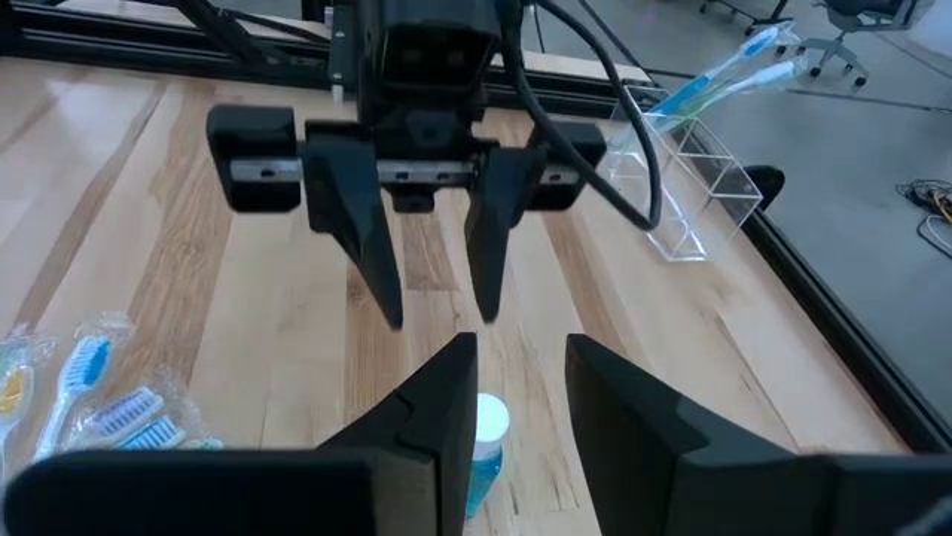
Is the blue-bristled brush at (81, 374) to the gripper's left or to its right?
Left, as far as I can tell.

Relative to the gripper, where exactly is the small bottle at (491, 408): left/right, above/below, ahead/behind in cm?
To get to the small bottle: 0.4 cm left, 7.3 cm down and 7.8 cm forward.

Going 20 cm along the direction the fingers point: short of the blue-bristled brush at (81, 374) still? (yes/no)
no

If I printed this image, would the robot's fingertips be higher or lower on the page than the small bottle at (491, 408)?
The robot's fingertips are higher in the image.

